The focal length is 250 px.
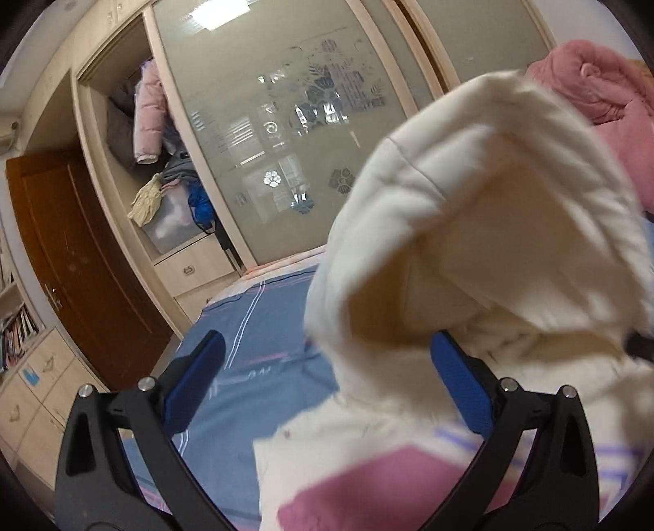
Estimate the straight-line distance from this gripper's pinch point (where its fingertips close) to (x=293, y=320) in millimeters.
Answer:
408

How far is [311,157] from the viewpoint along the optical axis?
82.4 centimetres

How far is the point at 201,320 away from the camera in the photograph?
0.74 meters

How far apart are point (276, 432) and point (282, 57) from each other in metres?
1.02

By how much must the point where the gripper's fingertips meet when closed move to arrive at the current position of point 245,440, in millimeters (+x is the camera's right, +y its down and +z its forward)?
(-114, 214, 137)

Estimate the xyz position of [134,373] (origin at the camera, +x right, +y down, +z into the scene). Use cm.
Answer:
(-144.3, 84.7, 131.2)

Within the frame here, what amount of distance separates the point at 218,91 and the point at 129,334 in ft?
5.91

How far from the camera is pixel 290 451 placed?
0.22m

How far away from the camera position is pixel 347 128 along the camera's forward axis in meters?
0.78

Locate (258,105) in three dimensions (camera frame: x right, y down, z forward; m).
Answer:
(-0.245, -0.545, 0.738)

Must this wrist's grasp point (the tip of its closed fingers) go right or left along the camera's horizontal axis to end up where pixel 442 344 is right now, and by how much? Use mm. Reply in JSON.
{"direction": "right", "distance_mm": 53}

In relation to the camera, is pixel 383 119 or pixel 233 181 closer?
pixel 383 119

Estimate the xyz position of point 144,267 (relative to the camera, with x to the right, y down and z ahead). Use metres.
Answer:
(-0.908, 0.037, 1.000)

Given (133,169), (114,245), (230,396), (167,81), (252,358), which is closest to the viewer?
(230,396)

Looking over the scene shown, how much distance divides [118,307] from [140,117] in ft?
4.76

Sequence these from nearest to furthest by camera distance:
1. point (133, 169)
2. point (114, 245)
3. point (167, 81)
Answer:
1. point (167, 81)
2. point (133, 169)
3. point (114, 245)

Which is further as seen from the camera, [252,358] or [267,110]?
[267,110]

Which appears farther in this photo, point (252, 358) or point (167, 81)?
point (167, 81)

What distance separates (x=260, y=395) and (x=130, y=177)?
132.8 cm

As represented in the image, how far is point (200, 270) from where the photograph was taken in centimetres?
105.8

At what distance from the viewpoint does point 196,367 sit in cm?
8.1

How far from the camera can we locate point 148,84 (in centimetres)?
69.4

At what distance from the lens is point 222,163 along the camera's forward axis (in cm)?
82.1

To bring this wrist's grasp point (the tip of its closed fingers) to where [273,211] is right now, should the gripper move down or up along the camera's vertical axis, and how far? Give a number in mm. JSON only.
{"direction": "up", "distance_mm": 215}

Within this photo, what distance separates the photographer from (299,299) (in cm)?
59.1

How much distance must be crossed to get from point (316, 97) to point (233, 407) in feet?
2.94

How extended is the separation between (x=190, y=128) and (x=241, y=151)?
0.24m
